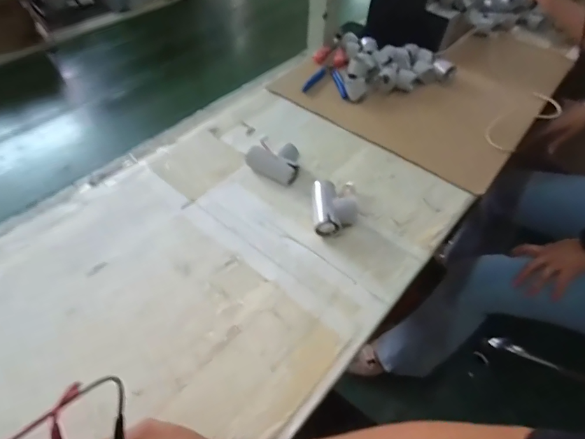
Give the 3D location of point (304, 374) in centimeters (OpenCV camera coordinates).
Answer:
(1.2, 15.6, 39.9)

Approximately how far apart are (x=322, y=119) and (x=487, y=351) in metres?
0.896

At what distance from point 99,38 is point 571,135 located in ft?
3.529

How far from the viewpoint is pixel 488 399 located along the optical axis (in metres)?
1.123

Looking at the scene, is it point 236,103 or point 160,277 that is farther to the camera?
point 236,103

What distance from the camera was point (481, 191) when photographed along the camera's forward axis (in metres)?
0.583

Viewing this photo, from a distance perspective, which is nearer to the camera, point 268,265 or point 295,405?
point 295,405

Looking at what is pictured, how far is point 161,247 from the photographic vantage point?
19.63 inches

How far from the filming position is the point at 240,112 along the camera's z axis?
2.209 ft

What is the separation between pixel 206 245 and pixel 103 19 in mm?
742

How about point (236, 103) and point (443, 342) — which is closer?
point (236, 103)

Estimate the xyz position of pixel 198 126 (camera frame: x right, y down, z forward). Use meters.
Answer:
(-0.155, -0.153, 0.650)

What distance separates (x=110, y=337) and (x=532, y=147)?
3.189ft

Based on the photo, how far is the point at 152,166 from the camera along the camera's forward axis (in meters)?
0.583

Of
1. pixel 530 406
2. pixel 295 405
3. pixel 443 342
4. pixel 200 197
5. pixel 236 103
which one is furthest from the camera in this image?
pixel 530 406

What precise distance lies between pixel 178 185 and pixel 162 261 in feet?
0.411

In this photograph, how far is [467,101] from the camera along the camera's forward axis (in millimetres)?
723

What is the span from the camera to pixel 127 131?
1014mm

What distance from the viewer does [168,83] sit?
42.66 inches

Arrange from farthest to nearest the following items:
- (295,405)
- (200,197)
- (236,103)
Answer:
1. (236,103)
2. (200,197)
3. (295,405)

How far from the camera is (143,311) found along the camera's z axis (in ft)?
1.460

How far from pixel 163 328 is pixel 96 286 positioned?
101 mm

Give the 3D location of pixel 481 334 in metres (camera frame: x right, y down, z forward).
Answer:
(0.555, 0.339, 1.162)
